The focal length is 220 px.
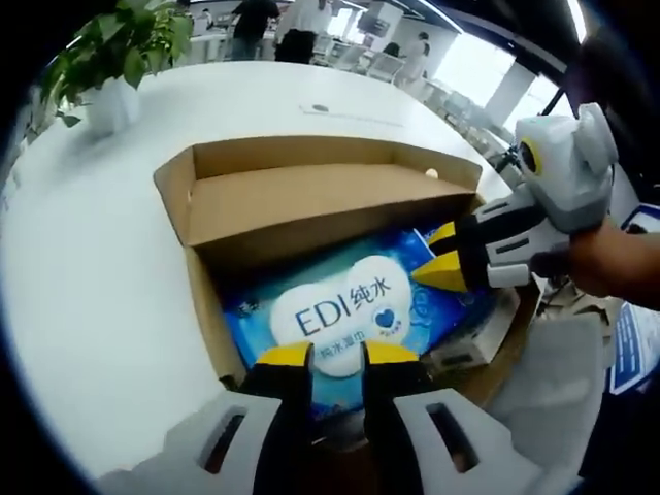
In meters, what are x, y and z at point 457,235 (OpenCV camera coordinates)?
(0.103, -0.009, 0.168)

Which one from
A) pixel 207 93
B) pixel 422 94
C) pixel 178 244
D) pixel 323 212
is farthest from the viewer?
pixel 422 94

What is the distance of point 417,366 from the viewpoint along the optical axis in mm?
80

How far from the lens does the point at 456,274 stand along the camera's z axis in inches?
5.61

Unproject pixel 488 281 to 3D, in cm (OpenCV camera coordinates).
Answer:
(10.6, 2.5, 12.6)

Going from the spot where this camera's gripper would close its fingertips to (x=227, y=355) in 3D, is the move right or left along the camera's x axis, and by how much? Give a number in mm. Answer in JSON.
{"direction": "left", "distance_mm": 45}

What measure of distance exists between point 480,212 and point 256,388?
0.661 feet

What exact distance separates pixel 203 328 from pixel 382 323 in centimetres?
11.9

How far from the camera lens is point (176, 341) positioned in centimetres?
12.8

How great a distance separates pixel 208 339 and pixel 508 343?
22.3cm

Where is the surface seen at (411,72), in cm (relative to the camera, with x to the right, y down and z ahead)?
(113.8, -268.0, 243.2)

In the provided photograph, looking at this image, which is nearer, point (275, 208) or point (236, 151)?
point (275, 208)

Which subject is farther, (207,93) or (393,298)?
(207,93)

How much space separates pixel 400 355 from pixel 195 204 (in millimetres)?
164

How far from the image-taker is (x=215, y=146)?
18.8 centimetres

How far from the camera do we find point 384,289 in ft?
0.533

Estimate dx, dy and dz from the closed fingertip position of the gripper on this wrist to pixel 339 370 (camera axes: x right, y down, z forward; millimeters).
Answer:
(4, 34, 6)

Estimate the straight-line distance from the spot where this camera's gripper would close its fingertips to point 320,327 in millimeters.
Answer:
18

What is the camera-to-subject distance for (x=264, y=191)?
16.3 centimetres

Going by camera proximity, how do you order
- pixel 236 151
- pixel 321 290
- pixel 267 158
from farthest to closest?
pixel 267 158
pixel 236 151
pixel 321 290

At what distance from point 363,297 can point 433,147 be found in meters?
0.523

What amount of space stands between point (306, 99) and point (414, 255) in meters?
0.469

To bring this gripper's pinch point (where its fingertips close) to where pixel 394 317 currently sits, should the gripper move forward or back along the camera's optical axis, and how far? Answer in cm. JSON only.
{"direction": "forward", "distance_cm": 3.0}

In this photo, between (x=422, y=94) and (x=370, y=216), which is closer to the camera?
(x=370, y=216)

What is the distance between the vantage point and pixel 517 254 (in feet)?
0.358

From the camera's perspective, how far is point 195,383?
0.116 meters

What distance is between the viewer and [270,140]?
0.220m
